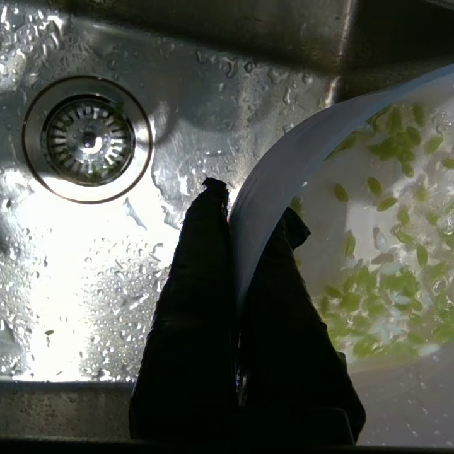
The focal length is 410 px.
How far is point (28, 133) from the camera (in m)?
0.370
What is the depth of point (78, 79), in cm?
36.4
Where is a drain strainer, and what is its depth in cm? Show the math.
Location: (86, 125)
Edge pixels: (23, 139), (150, 139)
Size in the image = 150 - 23 = 127 px
Physical size ≈ 11.5 cm
Depth = focal length * physical size / size in the image = 410 * 11.5 / 127 = 37.1 cm
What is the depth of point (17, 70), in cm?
35.1
